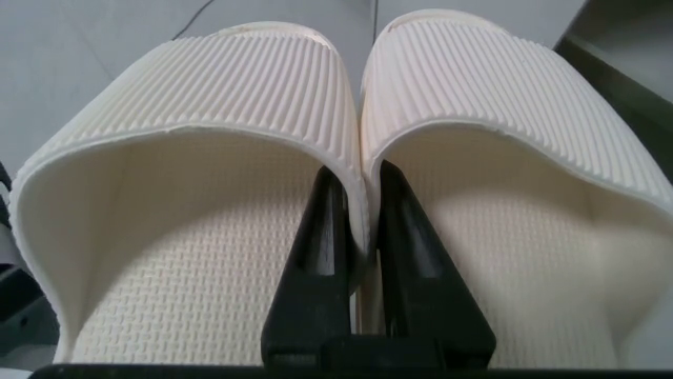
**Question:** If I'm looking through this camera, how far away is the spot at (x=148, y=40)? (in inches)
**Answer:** Along the camera's viewing axis, the spot at (x=148, y=40) is 36.3 inches out.

